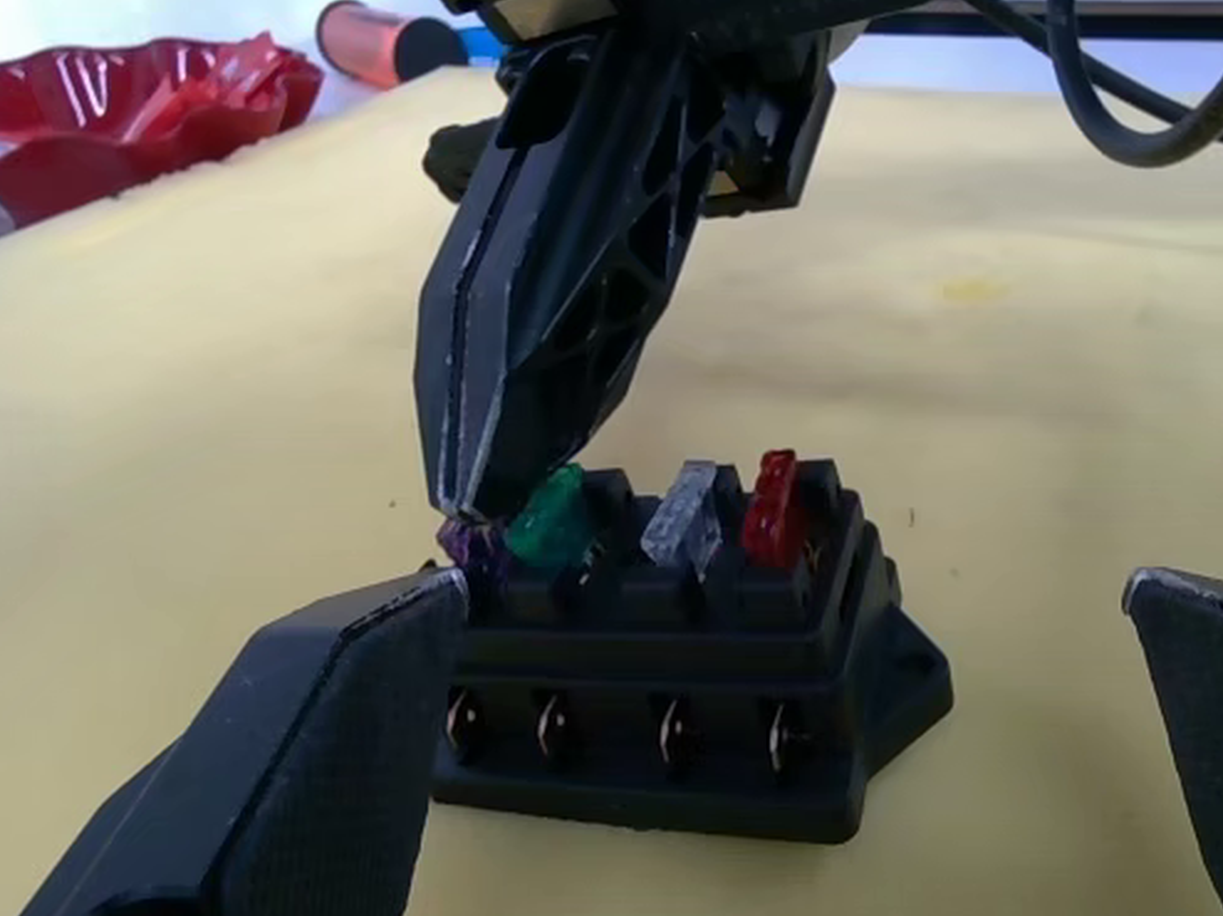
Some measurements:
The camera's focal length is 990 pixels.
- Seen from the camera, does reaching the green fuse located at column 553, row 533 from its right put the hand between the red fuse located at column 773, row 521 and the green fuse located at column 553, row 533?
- Yes
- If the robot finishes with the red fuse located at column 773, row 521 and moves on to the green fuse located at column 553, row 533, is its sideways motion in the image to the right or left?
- Left
